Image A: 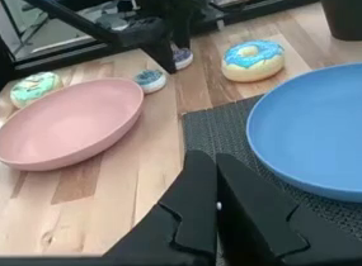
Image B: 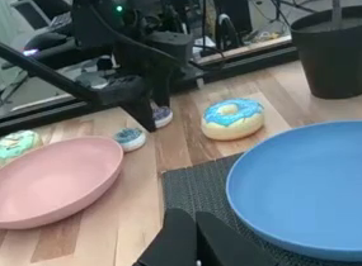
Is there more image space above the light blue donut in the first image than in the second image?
No

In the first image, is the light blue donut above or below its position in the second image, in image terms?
Above

